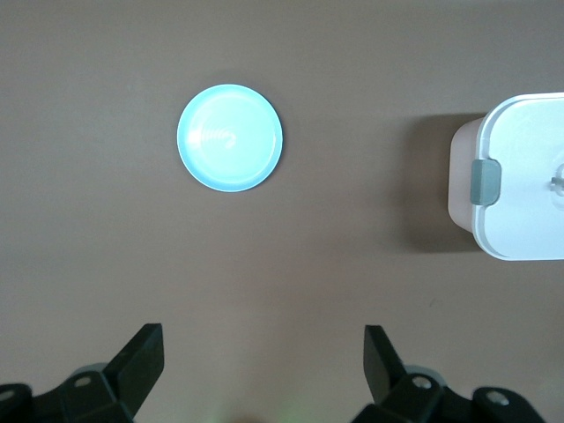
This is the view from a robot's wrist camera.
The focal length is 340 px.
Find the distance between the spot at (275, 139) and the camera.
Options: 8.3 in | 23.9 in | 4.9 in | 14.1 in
23.9 in
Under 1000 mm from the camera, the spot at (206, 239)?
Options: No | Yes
Yes
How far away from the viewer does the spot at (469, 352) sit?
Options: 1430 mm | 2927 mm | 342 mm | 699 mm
699 mm
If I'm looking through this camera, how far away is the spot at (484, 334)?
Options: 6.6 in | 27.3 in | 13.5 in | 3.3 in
27.3 in
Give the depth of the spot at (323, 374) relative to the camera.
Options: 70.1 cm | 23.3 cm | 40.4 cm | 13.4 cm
70.1 cm
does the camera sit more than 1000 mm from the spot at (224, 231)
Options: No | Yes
No
